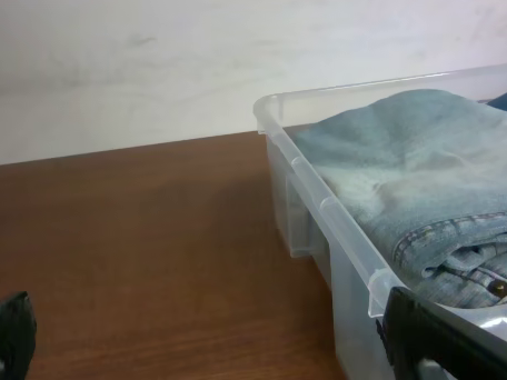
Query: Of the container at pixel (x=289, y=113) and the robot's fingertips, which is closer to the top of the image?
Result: The container at pixel (x=289, y=113) is nearer the top of the image than the robot's fingertips.
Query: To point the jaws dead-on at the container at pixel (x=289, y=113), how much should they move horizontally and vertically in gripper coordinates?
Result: It's 3.1 in right and 1.1 in down.
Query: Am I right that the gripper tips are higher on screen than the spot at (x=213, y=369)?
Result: Yes.
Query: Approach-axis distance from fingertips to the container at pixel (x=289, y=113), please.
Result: Close to 11.6 in.
